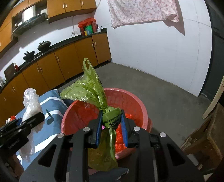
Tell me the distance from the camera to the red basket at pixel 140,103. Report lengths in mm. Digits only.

266

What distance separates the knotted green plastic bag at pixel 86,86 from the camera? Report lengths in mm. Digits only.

130

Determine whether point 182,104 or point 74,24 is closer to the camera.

point 182,104

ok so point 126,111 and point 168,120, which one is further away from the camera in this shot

point 168,120

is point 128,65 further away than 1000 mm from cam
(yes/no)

yes

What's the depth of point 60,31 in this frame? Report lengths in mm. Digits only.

1398

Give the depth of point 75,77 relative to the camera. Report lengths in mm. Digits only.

1711

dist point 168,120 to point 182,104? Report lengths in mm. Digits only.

316

